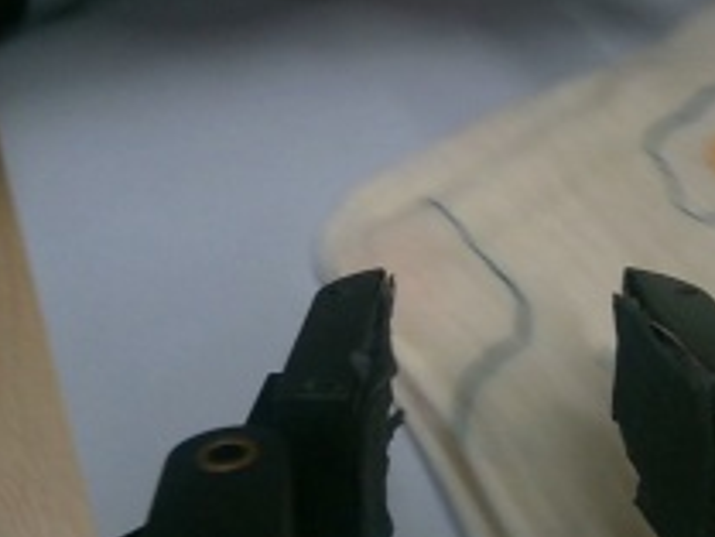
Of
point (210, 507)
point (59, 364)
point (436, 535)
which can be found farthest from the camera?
point (59, 364)

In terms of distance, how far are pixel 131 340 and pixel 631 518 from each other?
101mm

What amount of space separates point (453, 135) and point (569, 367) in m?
0.058

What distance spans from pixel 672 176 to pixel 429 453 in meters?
0.072

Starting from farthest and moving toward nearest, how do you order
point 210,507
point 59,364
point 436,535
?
point 59,364 > point 436,535 > point 210,507

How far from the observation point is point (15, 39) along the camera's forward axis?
209 millimetres

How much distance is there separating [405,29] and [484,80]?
2.6 cm

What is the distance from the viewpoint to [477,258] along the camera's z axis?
144 millimetres

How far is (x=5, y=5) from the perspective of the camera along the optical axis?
0.207 meters

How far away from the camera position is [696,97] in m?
0.150

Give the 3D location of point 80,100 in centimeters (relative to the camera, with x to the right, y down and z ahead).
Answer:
(-6.7, -4.1, 19.2)

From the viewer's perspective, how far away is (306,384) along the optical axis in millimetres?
75

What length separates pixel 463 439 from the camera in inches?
5.06

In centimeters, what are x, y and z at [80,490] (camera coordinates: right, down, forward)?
(-5.3, 4.3, 15.0)

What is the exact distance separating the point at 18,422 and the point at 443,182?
101 mm

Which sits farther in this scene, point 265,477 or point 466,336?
point 466,336

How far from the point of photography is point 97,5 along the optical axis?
0.684 ft

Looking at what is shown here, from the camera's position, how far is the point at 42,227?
6.89 inches

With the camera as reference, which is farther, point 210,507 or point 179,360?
point 179,360

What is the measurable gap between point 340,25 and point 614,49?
2.60 inches

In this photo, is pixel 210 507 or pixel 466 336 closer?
pixel 210 507

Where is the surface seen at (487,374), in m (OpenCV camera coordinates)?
(0.024, 0.019, 0.133)

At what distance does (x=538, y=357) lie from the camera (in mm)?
132
